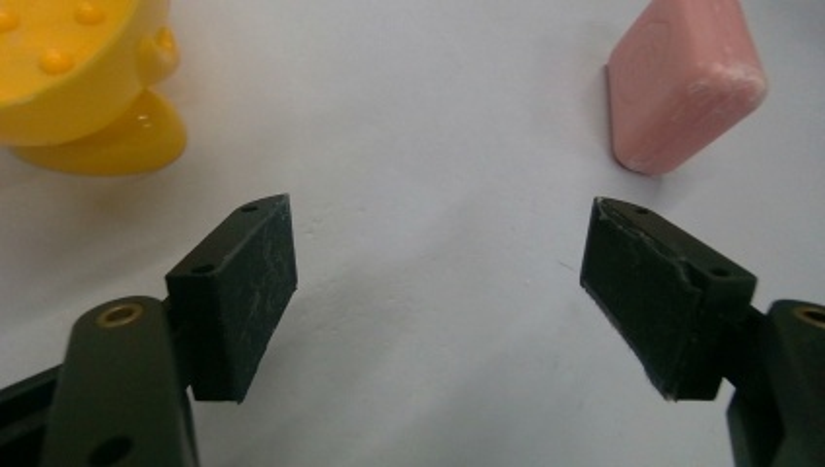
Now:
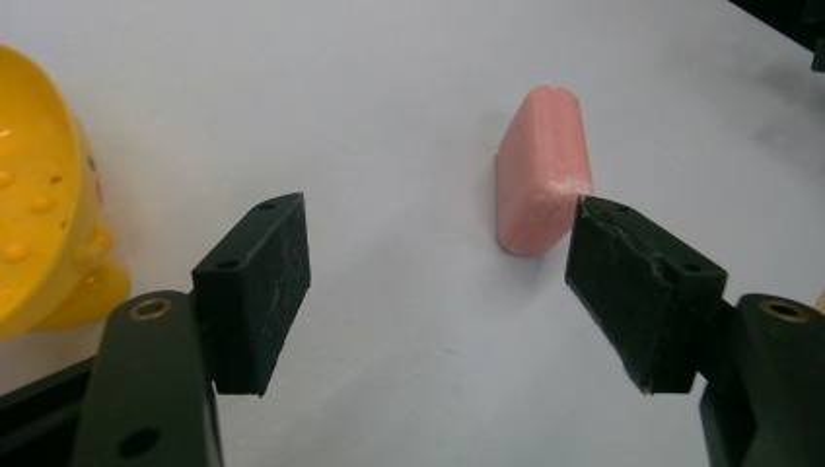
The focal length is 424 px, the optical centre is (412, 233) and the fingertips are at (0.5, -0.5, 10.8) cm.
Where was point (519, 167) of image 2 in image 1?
[660, 59]
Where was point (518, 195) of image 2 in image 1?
[657, 91]
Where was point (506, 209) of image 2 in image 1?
[630, 114]
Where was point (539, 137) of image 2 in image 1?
[694, 19]
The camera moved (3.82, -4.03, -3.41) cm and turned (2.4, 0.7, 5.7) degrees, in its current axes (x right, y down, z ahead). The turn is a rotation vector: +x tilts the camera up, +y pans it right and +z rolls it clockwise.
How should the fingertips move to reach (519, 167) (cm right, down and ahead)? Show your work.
Same point in image 1: (660, 59)
Lens distortion: small
Corrected for the turn = (660, 59) rotated by (-2.4, -0.7, -5.7) degrees = (632, 58)
Shift in x = 632 − 519 = 113 px
Pixels from centre = 632 − 412 = 220 px
Depth = (focal length × move right − pixels from centre × move ahead) ÷ shift = (424 × 3.82 − 220 × (-3.41)) ÷ 113 = (1619.68 − (-750.2)) ÷ 113 = 2369.88 ÷ 113 = 21.0 cm
Right of the camera = (x − centre x) × depth ÷ focal length = (519 − 412) × 21.0 ÷ 424 = 5.3 cm
Down from the camera = (y − centre y) × depth ÷ focal length = (167 − 233) × 21.0 ÷ 424 = -3.3 cm
From the fingertips = (right, down, depth) − fingertips = (5.3, -3.3, 21.0) − (0.5, -0.5, 10.8) = (4.8, -2.8, 10.2) cm
Would closing now pinch that exact spot? no
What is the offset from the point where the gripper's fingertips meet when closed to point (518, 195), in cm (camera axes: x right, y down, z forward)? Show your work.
Same point in image 1: (657, 91)
Lens distortion: small
Corrected for the turn = (657, 91) rotated by (-2.4, -0.7, -5.7) degrees = (633, 89)
Shift in x = 633 − 518 = 115 px
Pixels from centre = 633 − 412 = 221 px
Depth = (focal length × move right − pixels from centre × move ahead) ÷ shift = (424 × 3.82 − 221 × (-3.41)) ÷ 115 = (1619.68 − (-753.61)) ÷ 115 = 2373.29 ÷ 115 = 20.6 cm
Right of the camera = (x − centre x) × depth ÷ focal length = (518 − 412) × 20.6 ÷ 424 = 5.2 cm
Down from the camera = (y − centre y) × depth ÷ focal length = (195 − 233) × 20.6 ÷ 424 = -1.8 cm
From the fingertips = (right, down, depth) − fingertips = (5.2, -1.8, 20.6) − (0.5, -0.5, 10.8) = (4.7, -1.3, 9.8) cm
Would closing now pinch that exact spot? no
